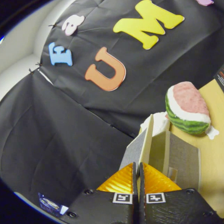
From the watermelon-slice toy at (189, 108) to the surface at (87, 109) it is 933 millimetres.
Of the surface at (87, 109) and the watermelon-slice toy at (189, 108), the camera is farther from the surface at (87, 109).
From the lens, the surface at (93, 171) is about 870 millimetres away.
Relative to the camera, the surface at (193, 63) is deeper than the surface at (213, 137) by 212 millimetres.
